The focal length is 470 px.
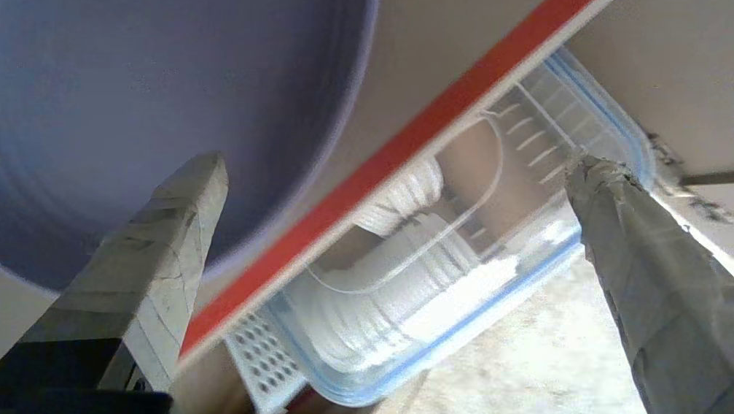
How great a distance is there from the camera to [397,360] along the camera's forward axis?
14.19 inches

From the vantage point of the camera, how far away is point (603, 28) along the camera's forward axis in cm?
29.2

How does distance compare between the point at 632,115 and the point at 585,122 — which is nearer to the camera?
the point at 585,122

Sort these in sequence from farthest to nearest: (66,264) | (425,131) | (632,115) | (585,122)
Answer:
(632,115)
(585,122)
(66,264)
(425,131)

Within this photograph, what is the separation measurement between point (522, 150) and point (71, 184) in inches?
11.88

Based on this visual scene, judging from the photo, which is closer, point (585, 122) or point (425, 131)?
point (425, 131)

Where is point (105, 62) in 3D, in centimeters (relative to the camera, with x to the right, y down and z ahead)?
(-11.3, -6.2, 19.9)

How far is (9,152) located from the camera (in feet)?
0.647

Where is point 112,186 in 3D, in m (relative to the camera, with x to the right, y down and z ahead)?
(-0.104, -0.008, 0.190)

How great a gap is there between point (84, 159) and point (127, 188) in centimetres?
2.6

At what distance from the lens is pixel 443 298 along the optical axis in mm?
352

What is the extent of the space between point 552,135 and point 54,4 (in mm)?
314

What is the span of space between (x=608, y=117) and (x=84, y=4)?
0.301 metres

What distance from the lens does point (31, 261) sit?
0.172 metres

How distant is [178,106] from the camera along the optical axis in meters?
0.185

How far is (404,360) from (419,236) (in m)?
0.095

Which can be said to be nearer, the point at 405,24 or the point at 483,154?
the point at 405,24

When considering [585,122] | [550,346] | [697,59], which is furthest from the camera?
[550,346]

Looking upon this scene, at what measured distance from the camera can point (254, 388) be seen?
0.435 m

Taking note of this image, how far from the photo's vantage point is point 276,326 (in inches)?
15.39

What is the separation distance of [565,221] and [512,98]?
0.128 meters

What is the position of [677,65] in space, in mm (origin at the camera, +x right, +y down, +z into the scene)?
(169, -77, 252)

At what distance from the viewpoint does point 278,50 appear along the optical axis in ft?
0.534
